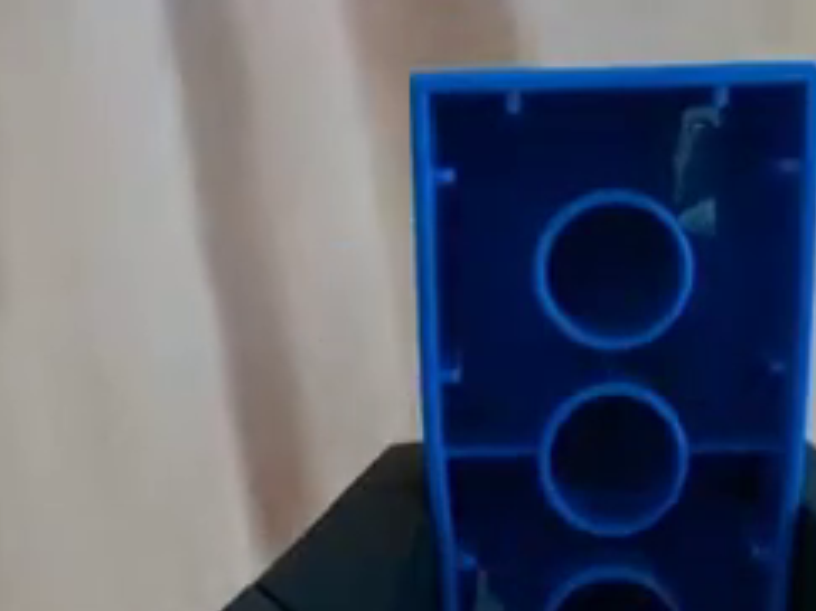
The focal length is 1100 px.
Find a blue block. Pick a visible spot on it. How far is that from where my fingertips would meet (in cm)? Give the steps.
Where the fingertips would meet: pixel (590, 492), depth ≈ 10.9 cm
Blue block: pixel (616, 424), depth ≈ 9.1 cm
Forward = object depth − fingertip depth = 9.1 − 10.9 = -1.8 cm
Right of the fingertips ≈ 0.0 cm
Down from the fingertips ≈ -0.9 cm
Distance = √(forward² + right² + down²) = √((-1.8)² + 0.0² + (-0.9)²) = 2.0 cm
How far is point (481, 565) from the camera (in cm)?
9.2
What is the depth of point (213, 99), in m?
0.264
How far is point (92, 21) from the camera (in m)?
0.261
